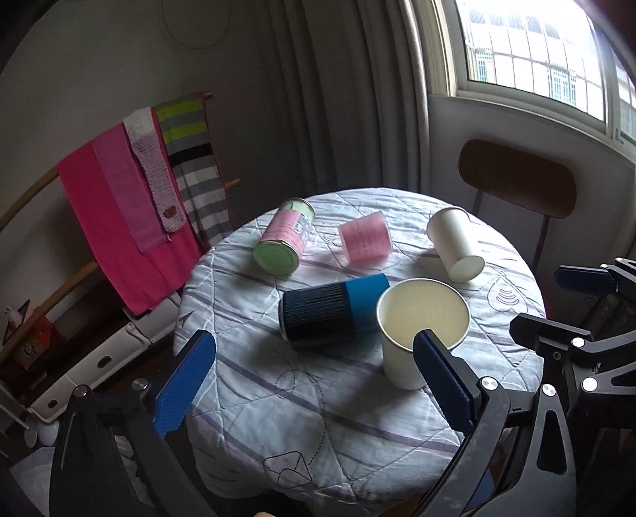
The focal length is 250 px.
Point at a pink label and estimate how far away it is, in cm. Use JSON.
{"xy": [290, 227], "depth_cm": 34.5}
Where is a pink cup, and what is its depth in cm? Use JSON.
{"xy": [365, 238], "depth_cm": 32.3}
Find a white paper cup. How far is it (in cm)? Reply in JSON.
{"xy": [451, 236], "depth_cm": 27.5}
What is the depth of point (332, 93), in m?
0.90
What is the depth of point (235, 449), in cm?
16.9
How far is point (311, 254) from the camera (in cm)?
38.2
